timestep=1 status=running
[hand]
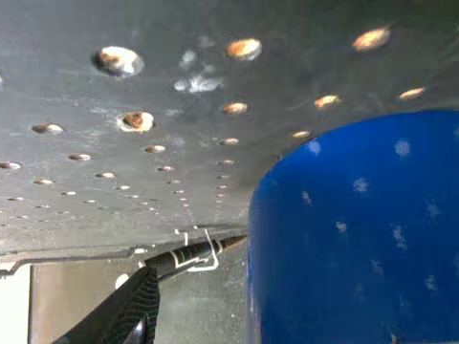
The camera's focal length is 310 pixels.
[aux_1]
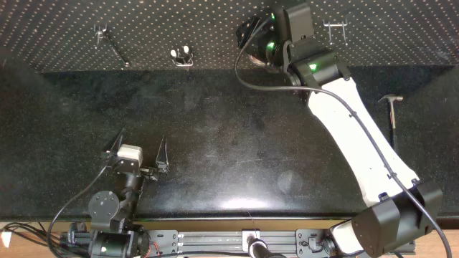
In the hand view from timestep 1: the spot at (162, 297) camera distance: 19.5 in.
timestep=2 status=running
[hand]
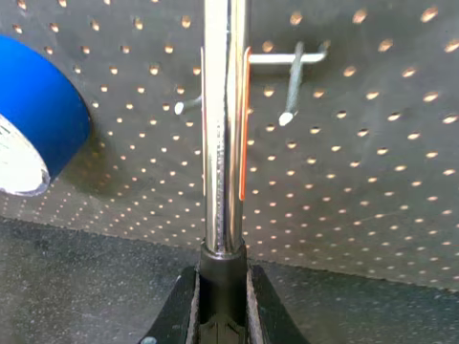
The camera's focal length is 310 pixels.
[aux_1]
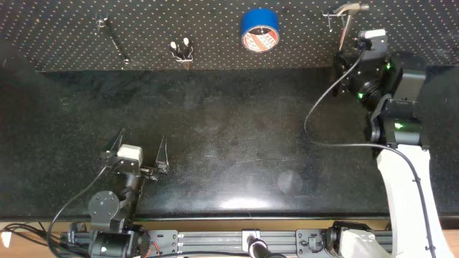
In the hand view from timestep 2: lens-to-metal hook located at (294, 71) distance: 5.8 in.
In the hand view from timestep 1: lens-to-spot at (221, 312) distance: 16.2 in.
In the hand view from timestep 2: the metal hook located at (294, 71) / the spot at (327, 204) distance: 4.5 in.
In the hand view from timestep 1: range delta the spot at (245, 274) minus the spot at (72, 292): -13.0 in.
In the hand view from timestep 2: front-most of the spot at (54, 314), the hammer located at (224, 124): The hammer located at (224, 124).
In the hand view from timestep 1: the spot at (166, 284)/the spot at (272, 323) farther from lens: The spot at (166, 284).
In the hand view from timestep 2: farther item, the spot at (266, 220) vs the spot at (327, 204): The spot at (266, 220).
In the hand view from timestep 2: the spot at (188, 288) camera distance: 3.2 in.
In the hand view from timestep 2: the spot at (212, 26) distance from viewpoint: 2.5 in.
